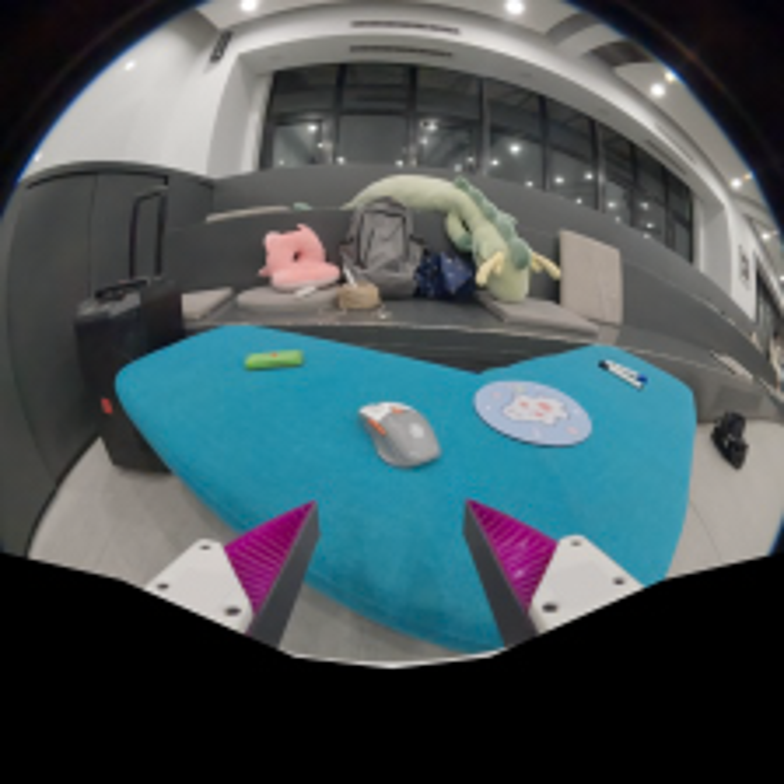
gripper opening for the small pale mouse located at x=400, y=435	6.5 cm
